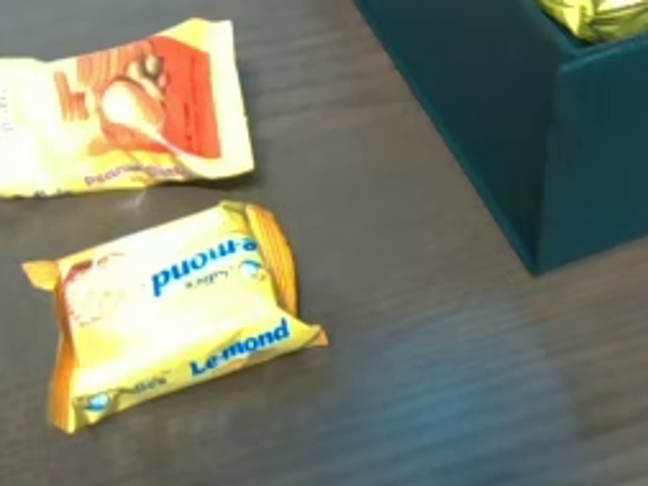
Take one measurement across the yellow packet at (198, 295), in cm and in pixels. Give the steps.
Real size ≈ 7.2 cm
Opposite edges: (59, 344), (293, 262)
Size in pixels = √((293 − 59)² + (344 − 262)²) = 248 px
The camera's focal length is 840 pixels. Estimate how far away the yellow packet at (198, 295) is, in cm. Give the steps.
Depth = focal length × real size / size in pixels = 840 × 7.2 / 248 = 24.4 cm
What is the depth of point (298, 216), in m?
0.285
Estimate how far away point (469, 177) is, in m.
0.288
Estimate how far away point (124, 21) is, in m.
0.364
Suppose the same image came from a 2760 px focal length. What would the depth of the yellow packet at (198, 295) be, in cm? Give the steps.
Depth = focal length × real size / size in pixels = 2760 × 7.2 / 248 = 80.1 cm
